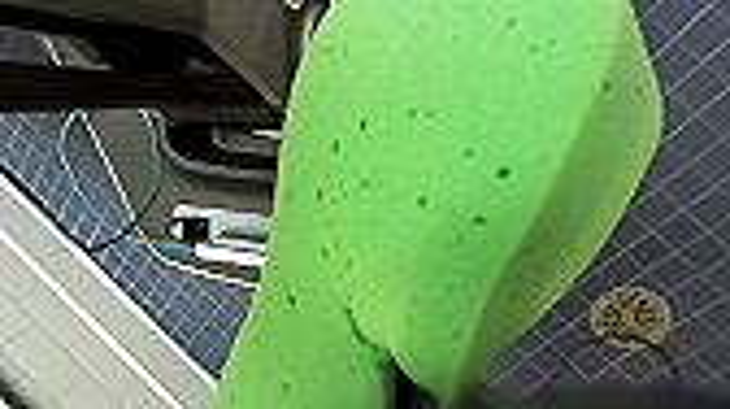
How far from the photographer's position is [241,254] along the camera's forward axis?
427mm

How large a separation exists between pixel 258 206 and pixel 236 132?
0.334 feet

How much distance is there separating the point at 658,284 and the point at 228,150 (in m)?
0.707

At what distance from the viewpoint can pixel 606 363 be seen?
690 mm

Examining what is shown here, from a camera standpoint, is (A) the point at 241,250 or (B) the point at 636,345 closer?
(A) the point at 241,250

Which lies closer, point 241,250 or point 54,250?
point 241,250

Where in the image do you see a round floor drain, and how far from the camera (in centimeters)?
(632, 319), 65.1 centimeters

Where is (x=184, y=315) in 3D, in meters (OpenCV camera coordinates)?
(-0.413, 0.261, 0.919)

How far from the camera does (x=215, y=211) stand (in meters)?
0.456

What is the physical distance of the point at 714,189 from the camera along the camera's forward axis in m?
0.566

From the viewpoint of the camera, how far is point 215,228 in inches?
18.03

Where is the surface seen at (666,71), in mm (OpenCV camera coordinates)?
(448, -195, 540)

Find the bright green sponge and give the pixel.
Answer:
(458, 184)

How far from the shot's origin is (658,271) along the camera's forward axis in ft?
2.030

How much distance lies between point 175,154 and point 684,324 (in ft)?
2.710

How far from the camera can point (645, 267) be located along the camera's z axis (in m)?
0.622

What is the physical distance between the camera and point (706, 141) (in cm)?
55.2

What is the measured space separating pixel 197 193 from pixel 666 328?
0.777m

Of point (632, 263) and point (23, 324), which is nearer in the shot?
point (632, 263)
